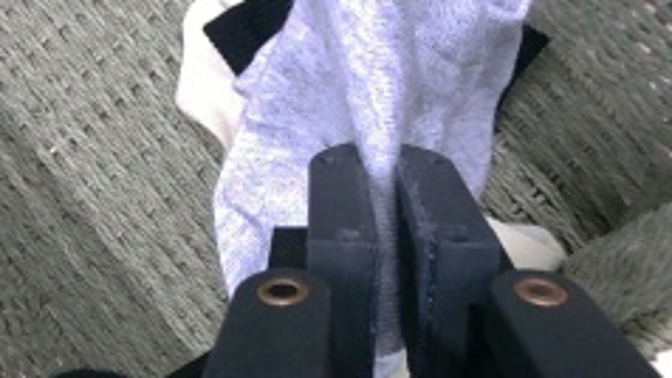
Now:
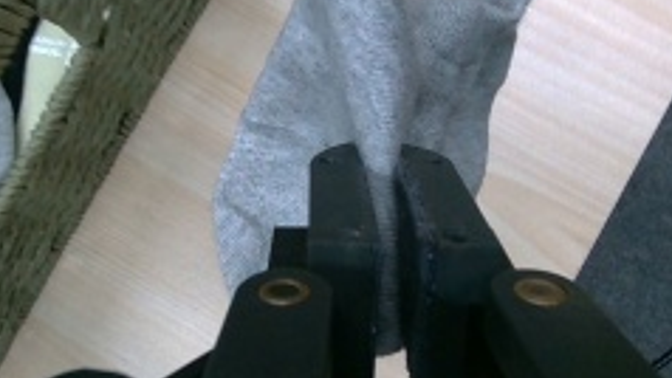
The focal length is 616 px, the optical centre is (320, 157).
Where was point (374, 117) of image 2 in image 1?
moved
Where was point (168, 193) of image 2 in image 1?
out of view
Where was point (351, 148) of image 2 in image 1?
moved
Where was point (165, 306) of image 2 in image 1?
out of view
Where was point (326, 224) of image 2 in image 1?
on the gripper
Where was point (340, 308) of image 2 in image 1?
on the gripper
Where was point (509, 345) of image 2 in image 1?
on the gripper
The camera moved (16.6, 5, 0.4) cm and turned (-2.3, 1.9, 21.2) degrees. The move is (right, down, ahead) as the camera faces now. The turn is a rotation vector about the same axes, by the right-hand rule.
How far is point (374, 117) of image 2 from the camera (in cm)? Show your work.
In image 1: it moved, so can't triangulate
Depth by eye ≈ 11.1 cm
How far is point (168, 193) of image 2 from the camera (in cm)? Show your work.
In image 1: out of view, so can't triangulate
Depth by eye ≈ 26.3 cm
